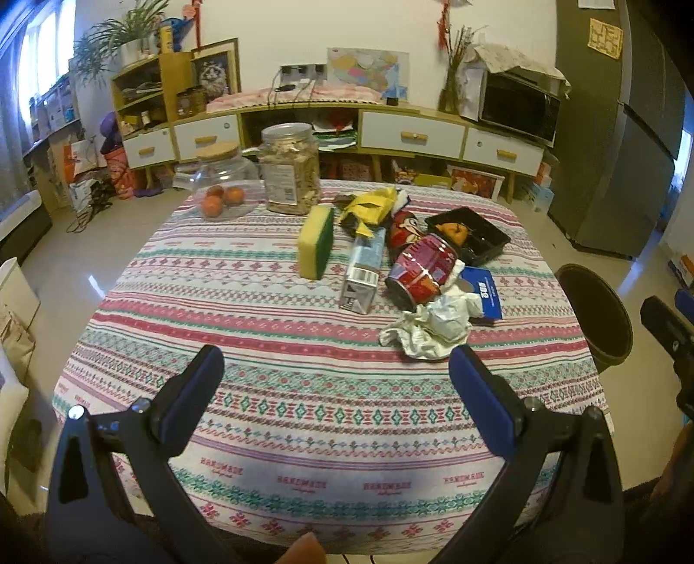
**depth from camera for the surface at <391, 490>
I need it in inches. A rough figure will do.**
6 inches

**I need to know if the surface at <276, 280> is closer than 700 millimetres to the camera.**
Yep

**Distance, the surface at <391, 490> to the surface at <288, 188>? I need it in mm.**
432 millimetres

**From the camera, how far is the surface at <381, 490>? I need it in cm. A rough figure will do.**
16 centimetres

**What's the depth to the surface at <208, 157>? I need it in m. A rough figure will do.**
0.38 metres

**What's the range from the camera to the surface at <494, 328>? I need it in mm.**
286 millimetres

